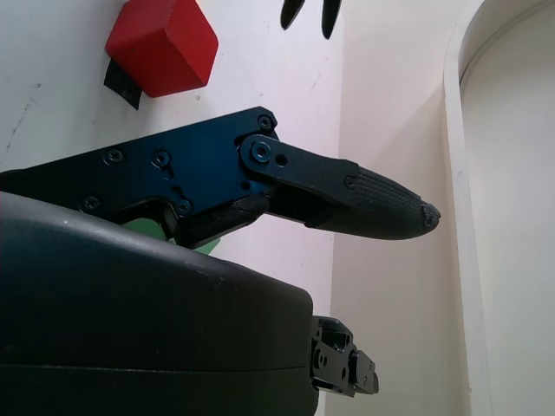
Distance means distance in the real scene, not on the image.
Q1. distance from the spot at (535,100) to the spot at (178,49)?
A1. My estimate is 927 mm.

Q2. Say how far the spot at (516,132) is from the spot at (302,35).
A2. Approximately 579 mm.

Q3. how far away is the spot at (33,81) from the spot at (436,18)
A3. Roughly 1076 mm.

Q4. Taking 600 mm as the threshold, is the spot at (436,18) beyond it from the camera? (Y/N)
A4. Y

Q5. Depth estimate for the spot at (516,132), please.
A5. I'd estimate 811 mm.

Q6. i need the depth for the spot at (302,35)
A6. The depth is 602 mm.

Q7. Is the spot at (178,49) nearer to the camera than the spot at (489,113), or the other way round?
A7. The spot at (178,49) is closer.

